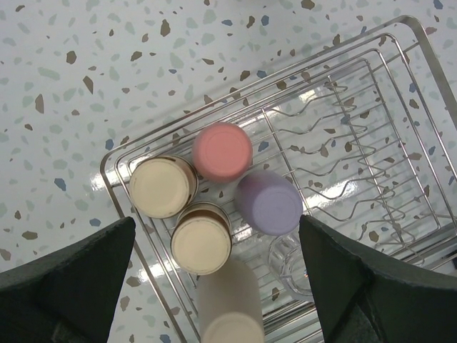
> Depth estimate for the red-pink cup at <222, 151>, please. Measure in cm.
Close to 27.6 centimeters.
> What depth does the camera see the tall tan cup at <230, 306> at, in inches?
About 10.6 inches from the camera.
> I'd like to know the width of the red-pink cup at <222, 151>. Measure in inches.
It's about 2.4 inches across.
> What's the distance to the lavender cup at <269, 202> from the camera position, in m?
0.281 meters from the camera.
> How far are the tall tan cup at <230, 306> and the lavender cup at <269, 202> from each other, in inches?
I'd say 4.3 inches.
